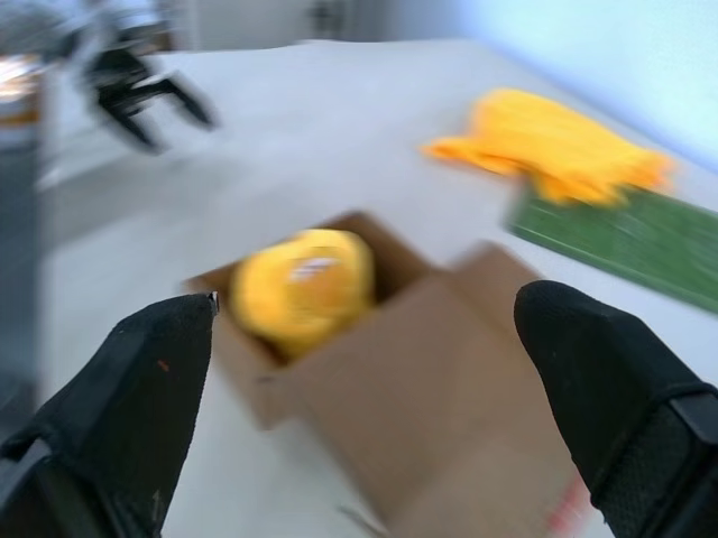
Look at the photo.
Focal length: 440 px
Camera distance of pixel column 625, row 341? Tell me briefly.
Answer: The range from the camera to pixel column 625, row 341 is 6.8 cm.
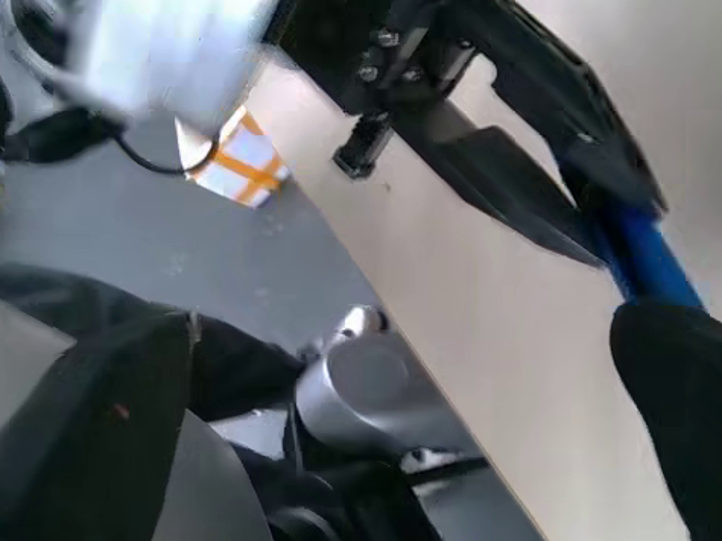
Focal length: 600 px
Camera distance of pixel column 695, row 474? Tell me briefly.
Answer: The range from the camera to pixel column 695, row 474 is 7.5 cm.
